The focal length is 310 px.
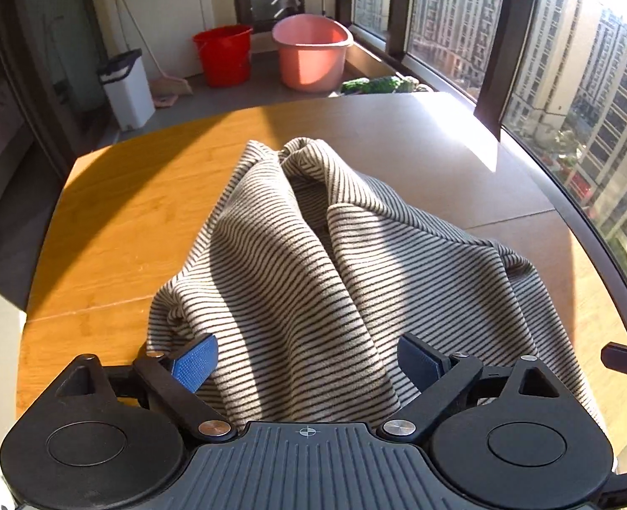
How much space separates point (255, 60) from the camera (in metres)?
1.687

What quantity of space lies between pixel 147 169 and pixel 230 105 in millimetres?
1272

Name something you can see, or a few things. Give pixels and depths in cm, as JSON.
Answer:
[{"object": "salmon-pink plastic tub", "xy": [312, 53], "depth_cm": 125.9}, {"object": "bright red plastic bucket", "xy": [223, 54], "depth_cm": 136.4}, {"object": "soft knit garment", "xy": [305, 252], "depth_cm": 14.8}, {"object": "dark lid", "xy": [121, 63], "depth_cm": 104.6}, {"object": "honey-orange wood-grain table", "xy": [129, 218], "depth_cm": 28.0}]

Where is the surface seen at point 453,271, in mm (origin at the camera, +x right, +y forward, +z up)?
(89, 185, -10)

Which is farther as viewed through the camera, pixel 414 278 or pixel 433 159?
pixel 433 159

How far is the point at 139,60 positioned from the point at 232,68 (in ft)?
1.695

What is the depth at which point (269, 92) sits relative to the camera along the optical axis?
146.6 centimetres

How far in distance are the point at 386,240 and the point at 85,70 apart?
2019 millimetres

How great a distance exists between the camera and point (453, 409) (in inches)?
2.74

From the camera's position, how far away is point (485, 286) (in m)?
0.179

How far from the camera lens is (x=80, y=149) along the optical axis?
3.406ft

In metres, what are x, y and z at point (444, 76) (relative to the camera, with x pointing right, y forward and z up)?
(0.560, 1.099, 0.764)

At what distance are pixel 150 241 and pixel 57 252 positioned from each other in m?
0.126

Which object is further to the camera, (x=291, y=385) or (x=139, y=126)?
(x=139, y=126)

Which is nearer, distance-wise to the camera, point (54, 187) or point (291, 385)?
point (291, 385)

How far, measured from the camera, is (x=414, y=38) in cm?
116.7

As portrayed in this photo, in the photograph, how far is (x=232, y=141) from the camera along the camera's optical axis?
0.349 m

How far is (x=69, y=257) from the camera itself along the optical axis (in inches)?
9.92
